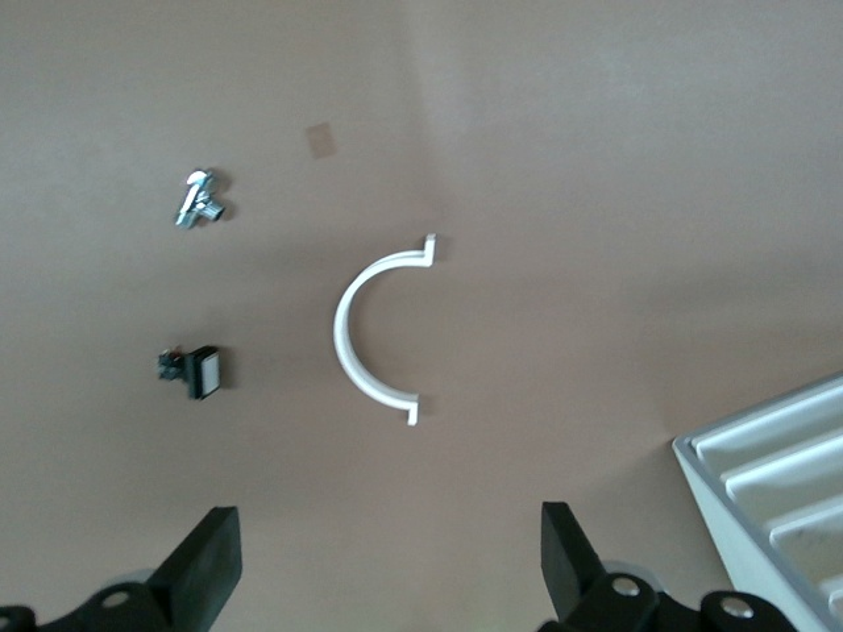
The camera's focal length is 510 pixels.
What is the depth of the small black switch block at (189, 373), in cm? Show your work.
Physical size ≈ 6.4 cm
Opposite edges: (159, 375), (219, 372)
Size in the image = √((219 − 159)² + (375 − 372)²) = 60 px
Distance = focal length × physical size ÷ size in the image = 510 × 6.4 ÷ 60 = 54.4 cm
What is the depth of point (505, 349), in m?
0.53
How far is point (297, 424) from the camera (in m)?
0.57
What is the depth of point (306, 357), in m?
0.54
